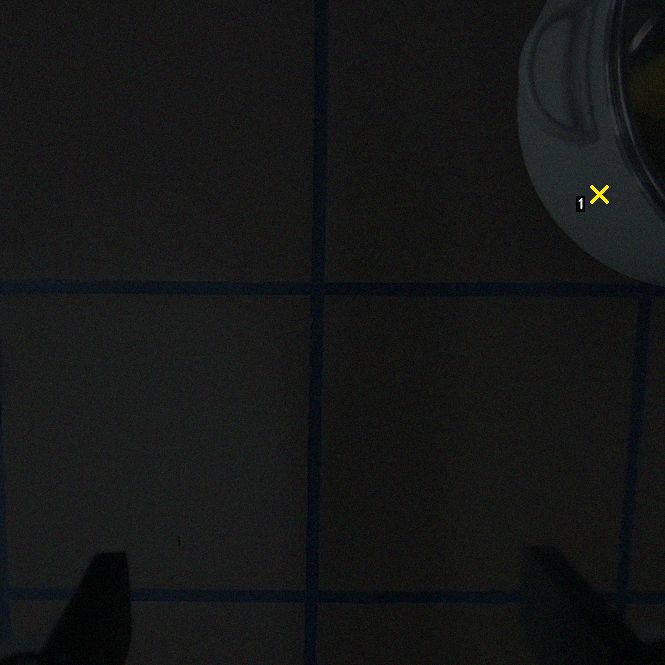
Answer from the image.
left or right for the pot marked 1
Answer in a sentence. Aligning the TCP with the pot marked 1 requires a shift to the right.
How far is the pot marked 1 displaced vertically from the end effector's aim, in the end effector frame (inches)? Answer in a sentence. In the gripper frame, the pot marked 1's up/down displacement from the approach line is 4.5 in up.
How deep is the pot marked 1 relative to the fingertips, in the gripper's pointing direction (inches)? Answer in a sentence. Depth-wise, along the approach, the pot marked 1 lies in front of the fingers by 8.4 in.
